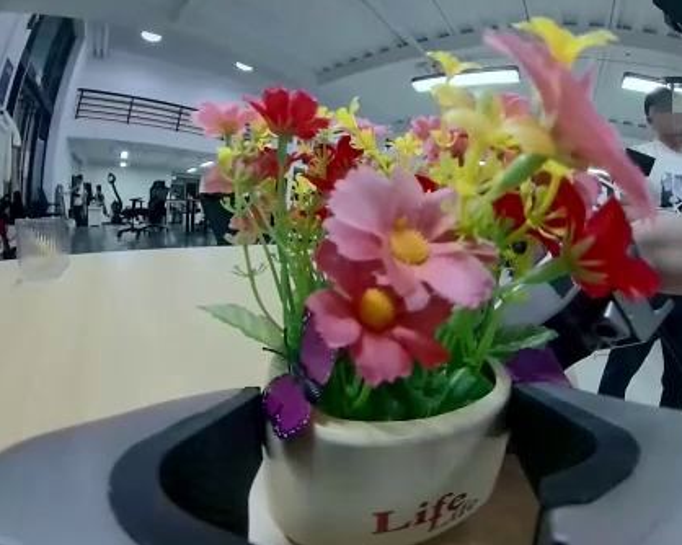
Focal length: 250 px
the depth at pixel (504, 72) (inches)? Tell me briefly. Looking through the camera, pixel (504, 72) is about 64.6 inches away.
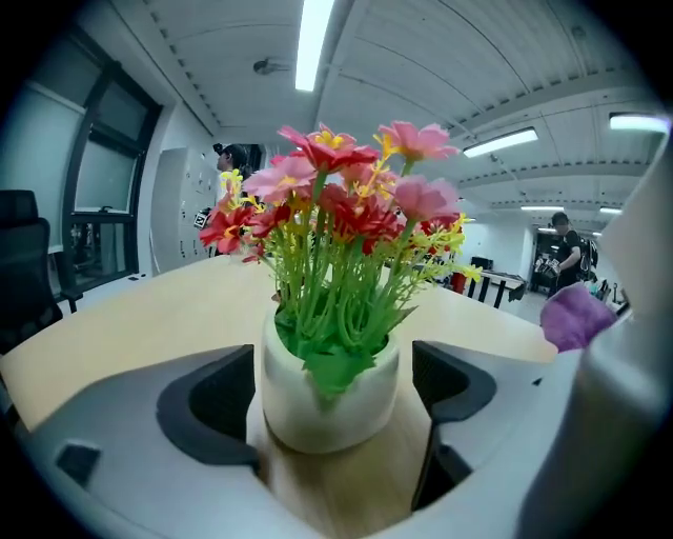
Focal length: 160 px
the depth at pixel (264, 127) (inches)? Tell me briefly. Looking through the camera, pixel (264, 127) is about 88.0 inches away.
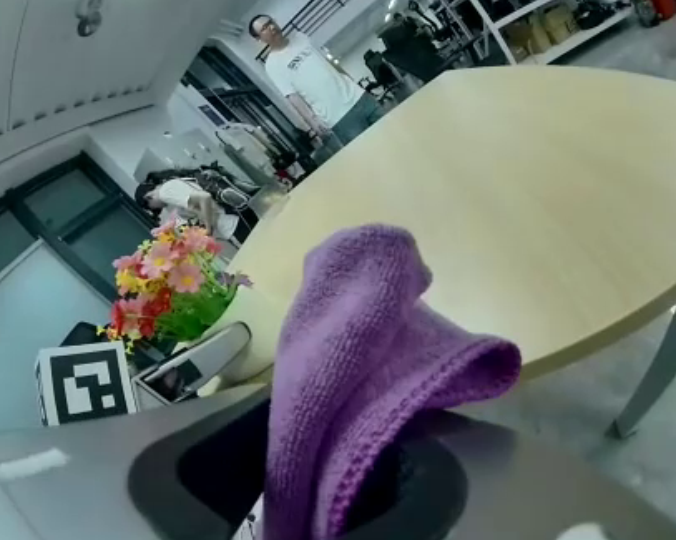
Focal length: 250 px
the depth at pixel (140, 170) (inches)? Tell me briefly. Looking through the camera, pixel (140, 170) is about 75.7 inches away.
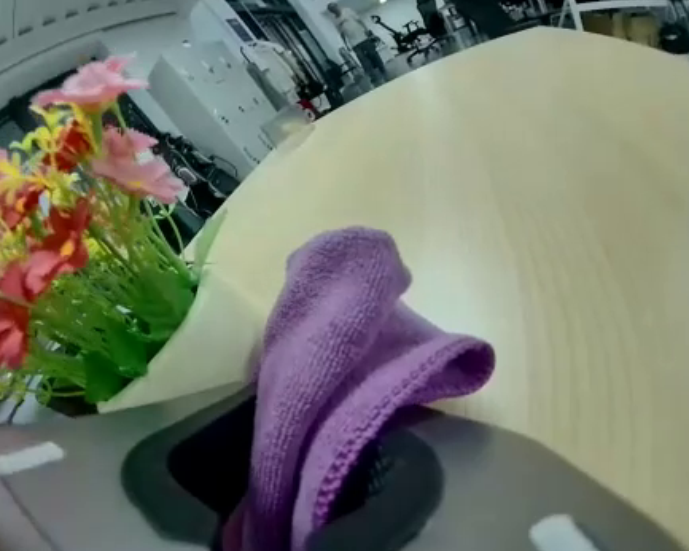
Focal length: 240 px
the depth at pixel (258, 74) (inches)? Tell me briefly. Looking through the camera, pixel (258, 74) is about 93.6 inches away.
